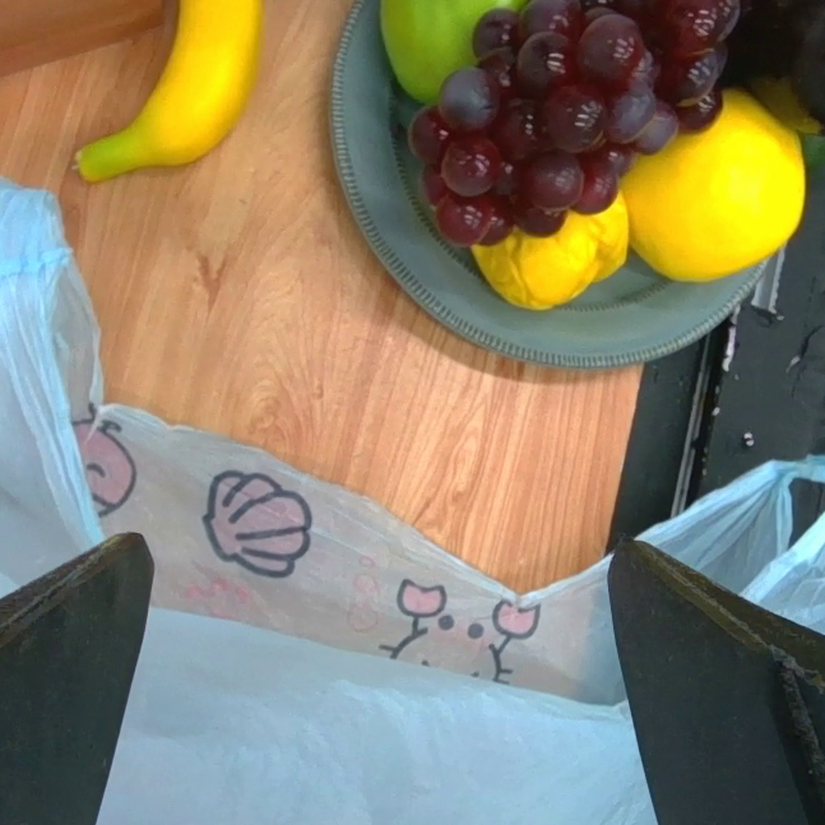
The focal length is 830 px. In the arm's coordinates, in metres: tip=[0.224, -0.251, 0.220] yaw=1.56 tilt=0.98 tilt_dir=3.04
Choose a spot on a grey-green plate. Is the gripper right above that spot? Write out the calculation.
Grey-green plate: pixel (642, 315)
Where the gripper would land: (314, 551)
Error right in the image: about 0.145 m
Error up in the image: about 0.108 m
Image right, in the arm's axes = (cos(yaw), sin(yaw)) = (cos(1.56), sin(1.56)) = (0.011, 1.000)
Image up, in the arm's axes = (-sin(yaw), cos(yaw)) = (-1.000, 0.011)
Move = error right * image right + error up * image up = 0.145 * (0.011, 1.000) + 0.108 * (-1.000, 0.011) = (-0.106, 0.146) m
Target = tip + move = (0.224, -0.251) + (-0.106, 0.146) = (0.118, -0.105) m
Length of the move = sqrt((-0.106)^2 + 0.146^2) = 0.180 m
Lined up (within 0.02 m)? 0.180 >= 0.02, so no
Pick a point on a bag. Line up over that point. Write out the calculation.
Bag: pixel (341, 778)
Where the gripper would land: (314, 551)
Error right in the image: about 0.005 m
Error up in the image: about -0.071 m
Image right, in the arm's axes = (cos(yaw), sin(yaw)) = (cos(1.56), sin(1.56)) = (0.011, 1.000)
Image up, in the arm's axes = (-sin(yaw), cos(yaw)) = (-1.000, 0.011)
Move = error right * image right + error up * image up = 0.005 * (0.011, 1.000) + (-0.071) * (-1.000, 0.011) = (0.071, 0.004) m
Target = tip + move = (0.224, -0.251) + (0.071, 0.004) = (0.295, -0.247) m
Length of the move = sqrt(0.071^2 + 0.004^2) = 0.071 m
Already lined up (within 0.02 m)? 0.071 >= 0.02, so no
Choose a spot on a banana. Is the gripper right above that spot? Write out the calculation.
Banana: pixel (188, 115)
Where the gripper would land: (314, 551)
Error right in the image: about -0.056 m
Error up in the image: about 0.174 m
Image right, in the arm's axes = (cos(yaw), sin(yaw)) = (cos(1.56), sin(1.56)) = (0.011, 1.000)
Image up, in the arm's axes = (-sin(yaw), cos(yaw)) = (-1.000, 0.011)
Move = error right * image right + error up * image up = -0.056 * (0.011, 1.000) + 0.174 * (-1.000, 0.011) = (-0.175, -0.054) m
Target = tip + move = (0.224, -0.251) + (-0.175, -0.054) = (0.049, -0.305) m
Length of the move = sqrt((-0.175)^2 + (-0.054)^2) = 0.183 m
Lined up (within 0.02 m)? 0.183 >= 0.02, so no
